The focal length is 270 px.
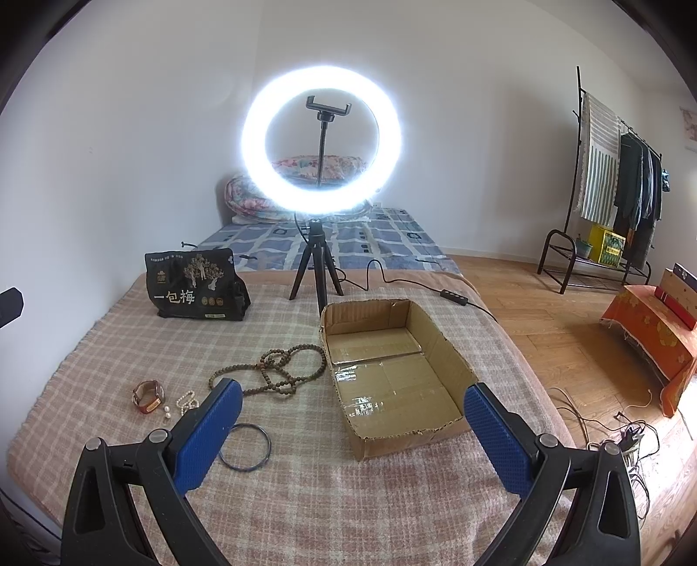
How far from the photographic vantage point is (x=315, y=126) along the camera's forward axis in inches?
55.22

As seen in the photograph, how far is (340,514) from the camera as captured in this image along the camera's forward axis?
0.709 ft

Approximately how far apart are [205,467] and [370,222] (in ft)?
4.421

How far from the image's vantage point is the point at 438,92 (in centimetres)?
128.4

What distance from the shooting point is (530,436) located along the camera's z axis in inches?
2.41

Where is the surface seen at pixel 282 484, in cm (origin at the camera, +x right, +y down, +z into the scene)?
(-7.7, 20.6, 24.4)

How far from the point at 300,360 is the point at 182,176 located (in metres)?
0.906

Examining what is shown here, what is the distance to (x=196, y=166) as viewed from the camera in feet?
2.947

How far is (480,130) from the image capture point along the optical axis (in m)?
1.399

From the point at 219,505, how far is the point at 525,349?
1.163 meters

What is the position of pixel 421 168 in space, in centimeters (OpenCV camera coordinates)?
(47.2, -88.8, 157.8)

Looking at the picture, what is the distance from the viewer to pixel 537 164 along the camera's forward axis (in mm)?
1468

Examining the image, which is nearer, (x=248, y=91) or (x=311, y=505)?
(x=311, y=505)

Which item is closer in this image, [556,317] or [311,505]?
[311,505]

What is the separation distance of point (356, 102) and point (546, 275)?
2.003m

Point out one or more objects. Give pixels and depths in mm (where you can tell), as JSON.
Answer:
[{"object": "tripod", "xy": [321, 139], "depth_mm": 382}, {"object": "clothes rack", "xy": [610, 174]}, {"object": "empty cardboard box", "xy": [392, 366], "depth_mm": 415}, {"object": "necklace", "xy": [279, 370]}, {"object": "bangle", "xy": [245, 446]}]

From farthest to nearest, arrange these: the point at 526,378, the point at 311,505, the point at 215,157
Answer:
the point at 215,157 > the point at 526,378 > the point at 311,505

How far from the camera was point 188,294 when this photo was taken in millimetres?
493
